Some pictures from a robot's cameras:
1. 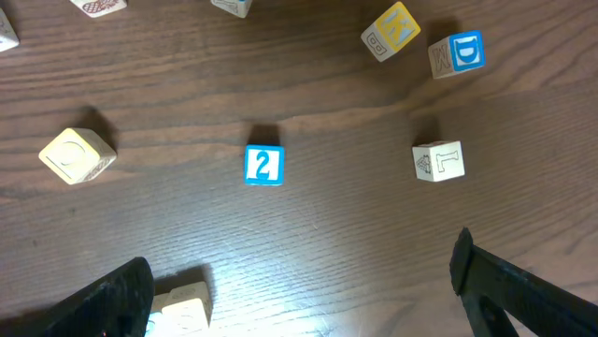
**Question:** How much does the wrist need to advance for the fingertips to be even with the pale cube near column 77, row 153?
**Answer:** About 0.12 m.

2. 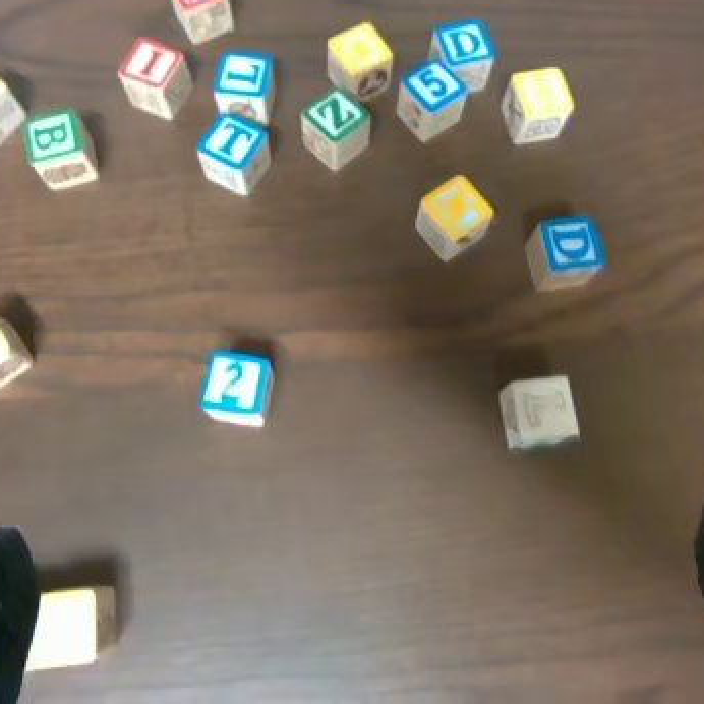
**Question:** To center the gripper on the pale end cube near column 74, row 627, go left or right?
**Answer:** Left.

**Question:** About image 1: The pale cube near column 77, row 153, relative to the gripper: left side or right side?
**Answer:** Left.

